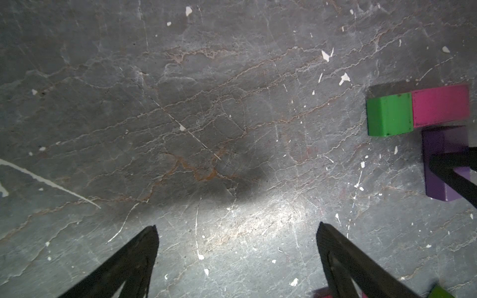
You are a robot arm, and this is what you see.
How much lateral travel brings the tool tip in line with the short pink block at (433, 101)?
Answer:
16.4 centimetres to the right
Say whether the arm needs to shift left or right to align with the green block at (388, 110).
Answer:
right
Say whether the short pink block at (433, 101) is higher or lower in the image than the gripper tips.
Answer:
higher
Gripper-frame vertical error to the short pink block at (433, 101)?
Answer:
5.3 centimetres up
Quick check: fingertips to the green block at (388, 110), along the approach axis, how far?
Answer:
about 6.7 centimetres
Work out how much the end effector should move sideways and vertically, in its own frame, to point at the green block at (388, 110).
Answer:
12.0 centimetres to the right and 5.0 centimetres up
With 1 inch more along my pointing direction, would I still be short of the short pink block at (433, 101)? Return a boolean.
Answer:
true
